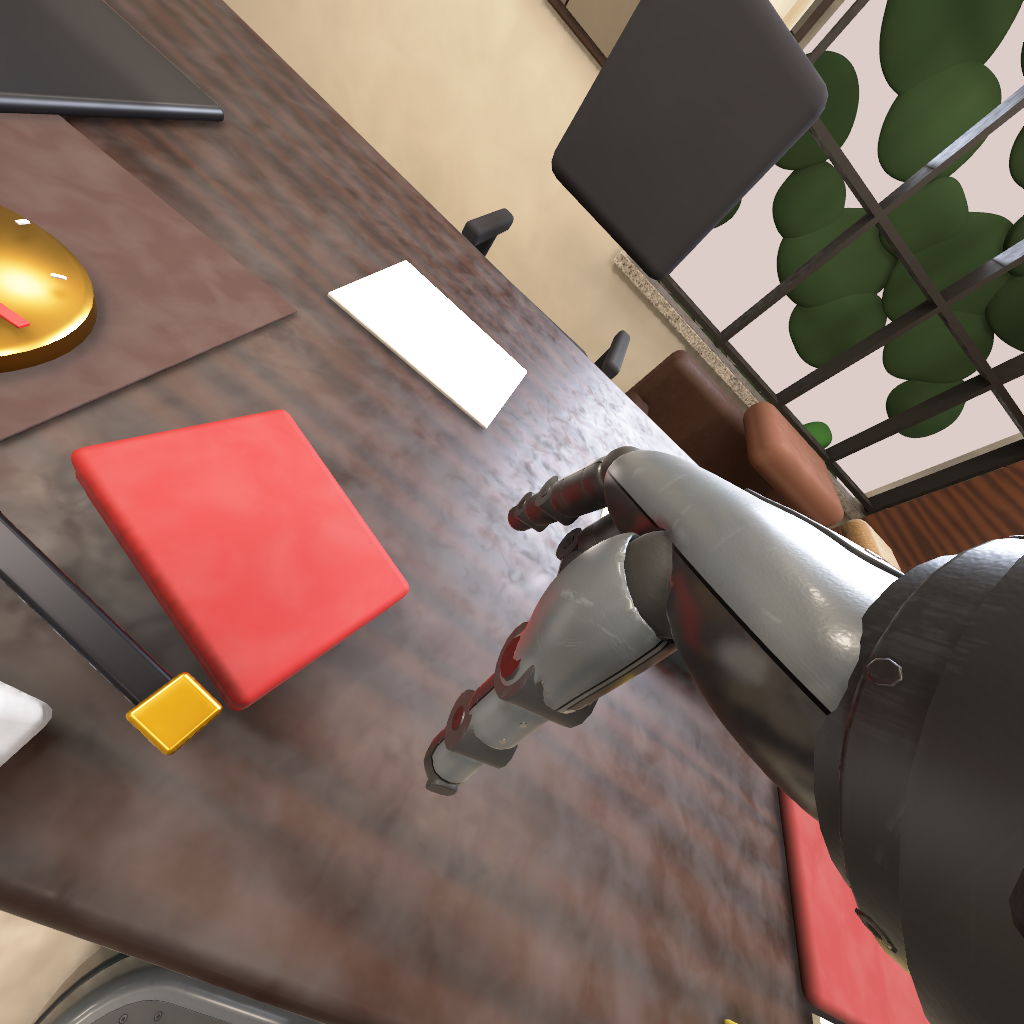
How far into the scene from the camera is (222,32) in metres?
0.639

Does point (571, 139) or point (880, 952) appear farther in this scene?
point (571, 139)

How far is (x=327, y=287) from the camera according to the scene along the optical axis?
1.691 feet

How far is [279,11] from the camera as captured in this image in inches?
79.57

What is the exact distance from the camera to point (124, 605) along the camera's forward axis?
268 mm

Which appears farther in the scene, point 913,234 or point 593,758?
point 913,234

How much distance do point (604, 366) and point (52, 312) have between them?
3.638 ft

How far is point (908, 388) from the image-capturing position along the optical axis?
2752mm

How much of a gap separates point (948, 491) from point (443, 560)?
2.876 m

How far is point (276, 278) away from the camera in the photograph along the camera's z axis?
1.551 ft

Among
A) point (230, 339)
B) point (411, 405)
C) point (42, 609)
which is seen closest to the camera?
point (42, 609)

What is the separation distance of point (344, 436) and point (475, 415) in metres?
0.196

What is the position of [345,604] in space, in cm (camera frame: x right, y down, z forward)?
(-12.8, 7.1, 29.3)

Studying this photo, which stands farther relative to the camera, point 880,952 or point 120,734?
point 880,952

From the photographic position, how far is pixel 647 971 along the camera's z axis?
357 mm

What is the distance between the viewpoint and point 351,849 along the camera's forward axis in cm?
27.8

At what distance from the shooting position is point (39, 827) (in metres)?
0.210

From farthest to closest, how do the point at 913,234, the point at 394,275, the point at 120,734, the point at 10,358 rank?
the point at 913,234 → the point at 394,275 → the point at 10,358 → the point at 120,734

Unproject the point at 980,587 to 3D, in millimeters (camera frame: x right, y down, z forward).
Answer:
(52, 8, 43)

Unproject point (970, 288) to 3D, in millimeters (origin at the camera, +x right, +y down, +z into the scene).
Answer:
(2175, -1060, 1814)

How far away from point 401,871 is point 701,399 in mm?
2147

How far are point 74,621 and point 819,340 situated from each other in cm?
376.4

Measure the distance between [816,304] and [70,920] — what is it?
376.1cm
